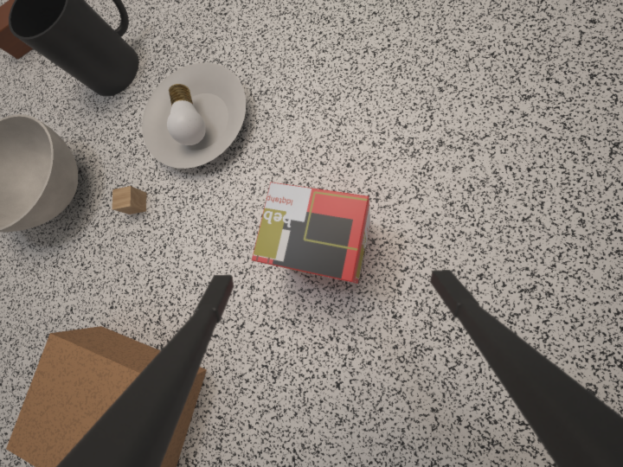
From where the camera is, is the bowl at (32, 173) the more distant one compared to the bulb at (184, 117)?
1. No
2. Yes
2. Yes
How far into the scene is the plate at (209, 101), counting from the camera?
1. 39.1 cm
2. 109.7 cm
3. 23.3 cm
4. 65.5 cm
1. 39.1 cm
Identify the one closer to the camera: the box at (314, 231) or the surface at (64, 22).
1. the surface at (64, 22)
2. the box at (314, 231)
2. the box at (314, 231)
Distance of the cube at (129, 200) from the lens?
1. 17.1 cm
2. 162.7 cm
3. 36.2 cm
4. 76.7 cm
3. 36.2 cm
